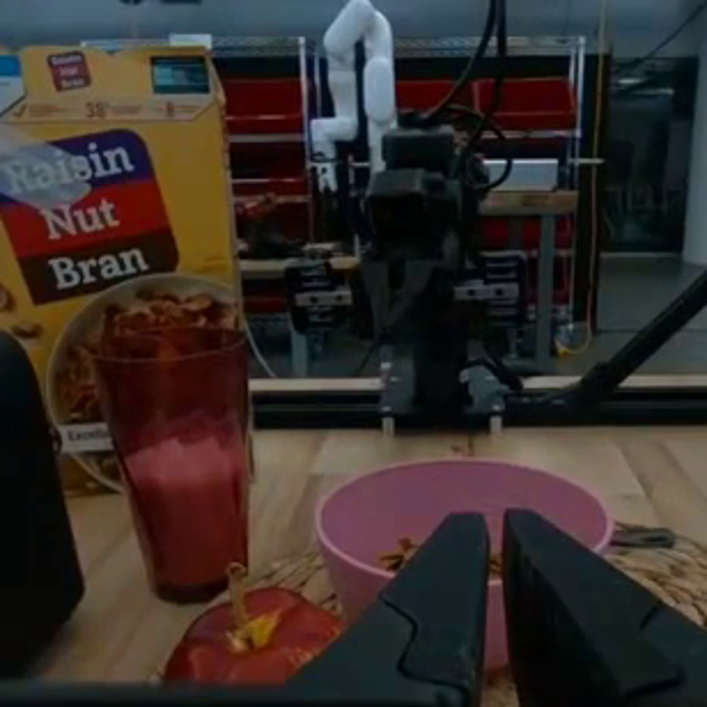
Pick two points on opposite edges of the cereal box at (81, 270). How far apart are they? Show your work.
Real size ≈ 32.6 cm
Endpoints: (61, 46), (102, 488)
Apparent size = √((102 − 61)² + (488 − 46)²) = 444 px
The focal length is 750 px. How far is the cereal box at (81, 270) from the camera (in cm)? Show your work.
Depth = focal length × real size ÷ apparent size = 750 × 32.6 ÷ 444 = 55.1 cm
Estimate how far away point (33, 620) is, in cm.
38.6
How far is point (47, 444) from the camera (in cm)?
40.0
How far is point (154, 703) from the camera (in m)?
0.035
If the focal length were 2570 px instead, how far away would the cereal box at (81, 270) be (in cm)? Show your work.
Depth = focal length × real size ÷ apparent size = 2570 × 32.6 ÷ 444 = 188.7 cm
